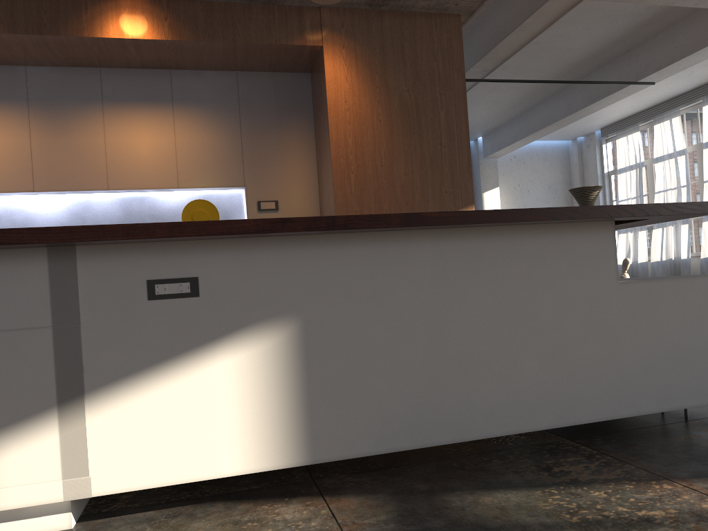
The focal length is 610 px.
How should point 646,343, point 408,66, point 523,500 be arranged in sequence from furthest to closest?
point 408,66 → point 646,343 → point 523,500

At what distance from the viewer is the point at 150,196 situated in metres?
4.75

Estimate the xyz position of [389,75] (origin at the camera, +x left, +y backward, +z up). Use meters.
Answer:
(-0.07, -4.47, 1.49)

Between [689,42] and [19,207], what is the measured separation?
8.12 meters

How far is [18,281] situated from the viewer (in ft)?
6.26

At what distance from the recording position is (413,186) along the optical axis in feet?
14.7

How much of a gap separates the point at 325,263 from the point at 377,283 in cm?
20

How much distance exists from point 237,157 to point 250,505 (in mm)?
3191

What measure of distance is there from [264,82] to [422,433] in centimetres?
345

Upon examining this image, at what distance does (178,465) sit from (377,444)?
2.25ft

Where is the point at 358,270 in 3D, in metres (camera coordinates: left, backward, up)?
(0.08, -2.20, 0.03)

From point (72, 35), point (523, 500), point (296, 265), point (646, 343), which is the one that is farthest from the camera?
point (72, 35)

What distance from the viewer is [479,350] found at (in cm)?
232

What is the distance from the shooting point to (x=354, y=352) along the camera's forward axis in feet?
7.19

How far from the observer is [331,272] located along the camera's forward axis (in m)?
2.18

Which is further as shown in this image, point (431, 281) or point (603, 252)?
point (603, 252)

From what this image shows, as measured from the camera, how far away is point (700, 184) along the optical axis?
11939 mm

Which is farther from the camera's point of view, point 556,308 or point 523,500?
point 556,308

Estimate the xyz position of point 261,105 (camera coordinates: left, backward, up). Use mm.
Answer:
(927, -4762, 1349)

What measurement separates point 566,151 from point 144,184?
12982 mm

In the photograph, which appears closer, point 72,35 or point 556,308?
point 556,308

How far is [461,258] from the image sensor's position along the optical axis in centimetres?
231

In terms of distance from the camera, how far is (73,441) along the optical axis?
1938 millimetres
